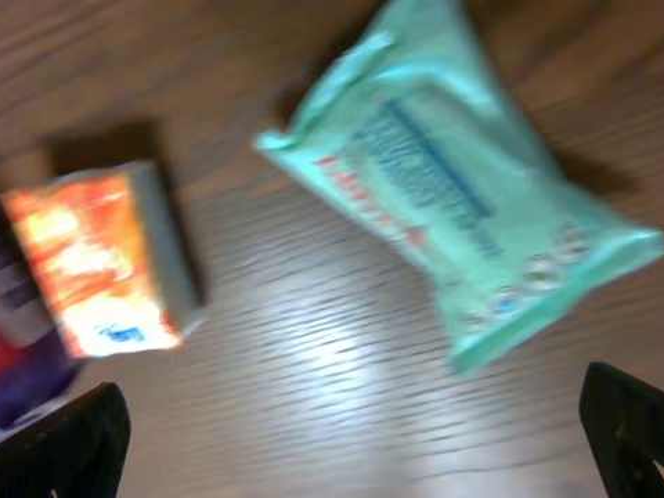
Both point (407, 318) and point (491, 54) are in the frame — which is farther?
point (407, 318)

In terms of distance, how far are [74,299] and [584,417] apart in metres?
0.180

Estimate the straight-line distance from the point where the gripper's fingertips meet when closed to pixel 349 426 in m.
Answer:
0.138

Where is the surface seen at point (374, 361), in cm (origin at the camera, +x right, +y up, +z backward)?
(2.0, -5.2, -20.7)

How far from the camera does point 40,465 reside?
0.232ft

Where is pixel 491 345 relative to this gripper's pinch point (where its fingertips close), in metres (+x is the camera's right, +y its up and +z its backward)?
(0.057, -0.001, -0.069)

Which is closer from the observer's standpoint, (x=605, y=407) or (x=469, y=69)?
(x=605, y=407)

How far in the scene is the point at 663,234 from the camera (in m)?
0.170

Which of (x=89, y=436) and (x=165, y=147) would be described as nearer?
(x=89, y=436)

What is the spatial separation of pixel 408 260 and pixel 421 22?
9.0cm

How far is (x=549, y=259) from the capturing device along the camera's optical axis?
147 mm

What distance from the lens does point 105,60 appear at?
0.571 ft

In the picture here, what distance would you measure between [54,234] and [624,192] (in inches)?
8.57

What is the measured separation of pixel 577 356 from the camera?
0.634ft

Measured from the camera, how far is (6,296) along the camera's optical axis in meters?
0.198

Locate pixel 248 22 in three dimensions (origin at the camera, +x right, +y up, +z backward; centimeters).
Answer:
(-3.0, 8.2, -16.3)

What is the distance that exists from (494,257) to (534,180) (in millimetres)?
29

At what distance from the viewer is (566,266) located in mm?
147

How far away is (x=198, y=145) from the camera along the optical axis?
0.181 meters

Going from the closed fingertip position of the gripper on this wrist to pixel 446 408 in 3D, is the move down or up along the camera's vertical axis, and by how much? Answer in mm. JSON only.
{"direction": "down", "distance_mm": 41}

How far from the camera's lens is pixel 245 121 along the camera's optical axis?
0.176 m

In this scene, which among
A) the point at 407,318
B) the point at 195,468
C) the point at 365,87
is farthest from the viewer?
the point at 195,468

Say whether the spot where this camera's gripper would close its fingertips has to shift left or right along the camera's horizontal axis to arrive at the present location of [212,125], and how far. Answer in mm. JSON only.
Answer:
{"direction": "left", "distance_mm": 49}

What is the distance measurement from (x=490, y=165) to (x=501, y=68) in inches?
1.57

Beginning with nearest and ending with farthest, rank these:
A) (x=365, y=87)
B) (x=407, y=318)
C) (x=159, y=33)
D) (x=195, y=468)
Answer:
1. (x=365, y=87)
2. (x=159, y=33)
3. (x=407, y=318)
4. (x=195, y=468)

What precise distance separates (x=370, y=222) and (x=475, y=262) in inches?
1.48

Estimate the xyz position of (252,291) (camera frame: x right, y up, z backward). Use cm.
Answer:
(-3.5, -1.9, -20.2)
